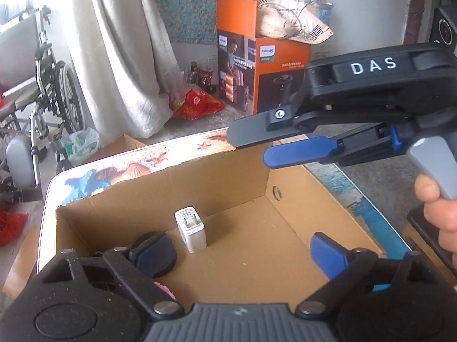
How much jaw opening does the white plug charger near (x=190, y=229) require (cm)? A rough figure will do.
around 3 cm
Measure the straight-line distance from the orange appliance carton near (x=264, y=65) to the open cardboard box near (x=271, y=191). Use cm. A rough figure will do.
around 111 cm
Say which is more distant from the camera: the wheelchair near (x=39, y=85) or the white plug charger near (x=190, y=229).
the wheelchair
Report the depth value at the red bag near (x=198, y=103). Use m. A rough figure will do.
around 1.44 m
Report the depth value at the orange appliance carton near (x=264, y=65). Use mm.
around 1278 mm
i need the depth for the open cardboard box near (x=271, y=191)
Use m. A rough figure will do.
around 0.38 m
